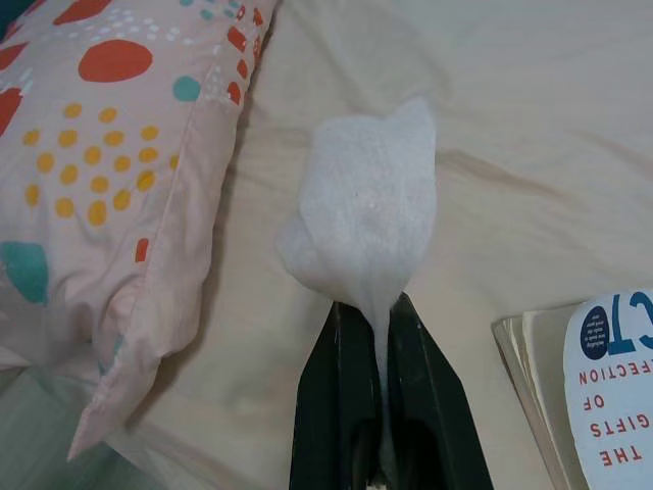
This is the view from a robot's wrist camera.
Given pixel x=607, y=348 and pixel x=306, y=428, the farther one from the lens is pixel x=607, y=348.
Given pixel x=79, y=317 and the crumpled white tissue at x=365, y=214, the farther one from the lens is pixel x=79, y=317.
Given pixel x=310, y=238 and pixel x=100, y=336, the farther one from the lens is pixel x=100, y=336.
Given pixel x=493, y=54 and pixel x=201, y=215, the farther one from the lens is pixel x=493, y=54.
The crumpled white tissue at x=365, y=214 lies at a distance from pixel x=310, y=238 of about 0.5 inches.
